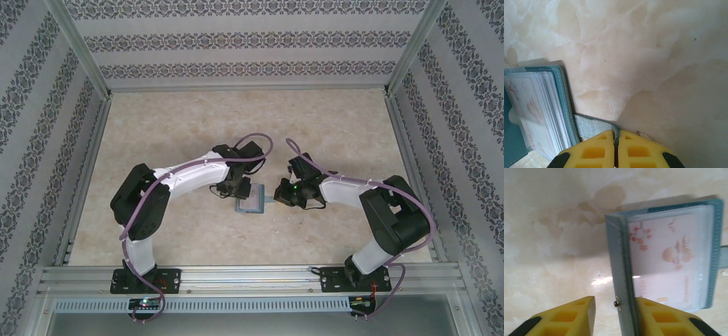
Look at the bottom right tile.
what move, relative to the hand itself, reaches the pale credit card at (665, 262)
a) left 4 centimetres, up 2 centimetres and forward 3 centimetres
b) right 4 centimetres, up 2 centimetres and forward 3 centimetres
b

